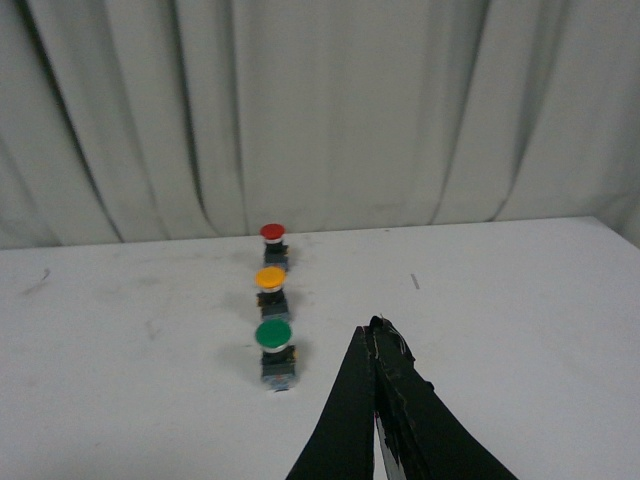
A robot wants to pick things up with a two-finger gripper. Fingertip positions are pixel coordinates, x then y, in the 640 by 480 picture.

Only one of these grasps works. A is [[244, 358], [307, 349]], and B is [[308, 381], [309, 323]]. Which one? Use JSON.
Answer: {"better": "A", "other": "slips"}

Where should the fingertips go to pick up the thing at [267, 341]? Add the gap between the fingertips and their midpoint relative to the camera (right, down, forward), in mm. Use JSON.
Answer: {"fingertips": [[248, 354], [303, 350]], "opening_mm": 59, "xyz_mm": [-48, 116, 428]}

